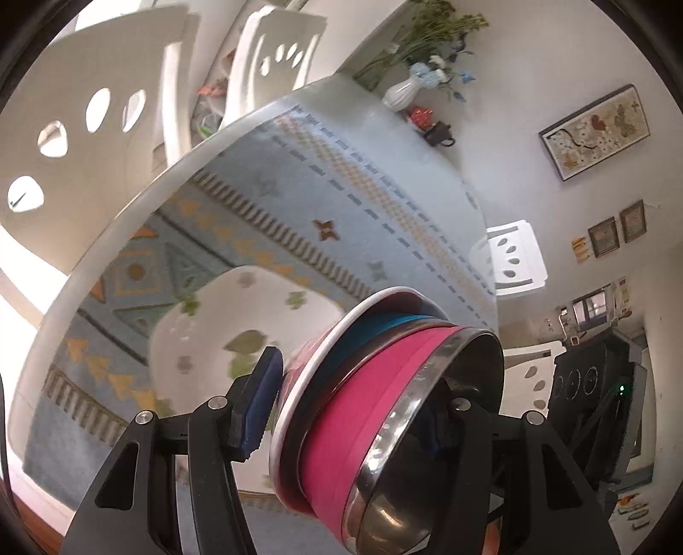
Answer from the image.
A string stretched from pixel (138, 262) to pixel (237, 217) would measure 4.9 inches.
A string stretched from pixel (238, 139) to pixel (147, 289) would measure 9.8 inches.
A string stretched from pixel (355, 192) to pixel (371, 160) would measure 5.5 inches.
